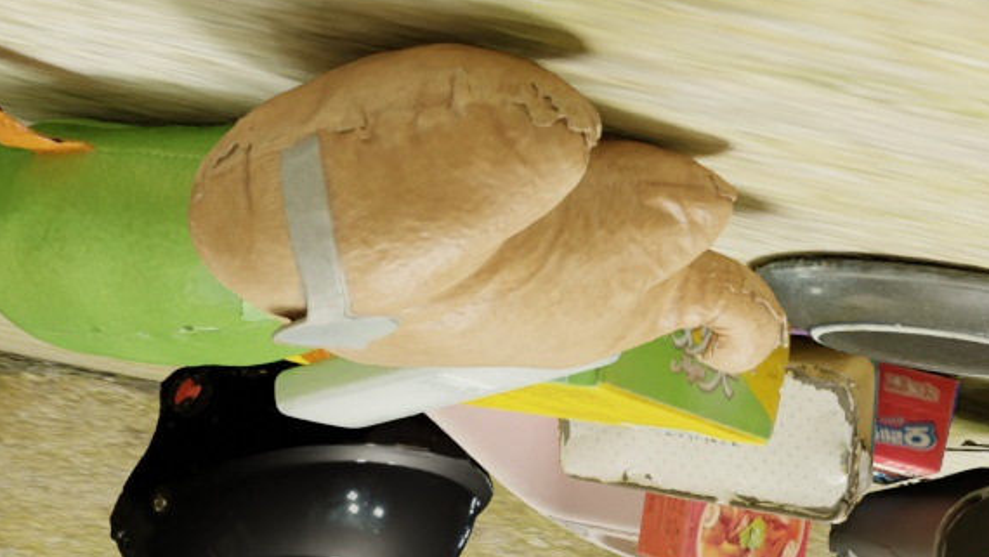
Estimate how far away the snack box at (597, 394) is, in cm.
74.5
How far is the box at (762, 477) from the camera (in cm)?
85.5
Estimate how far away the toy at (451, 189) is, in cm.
50.5
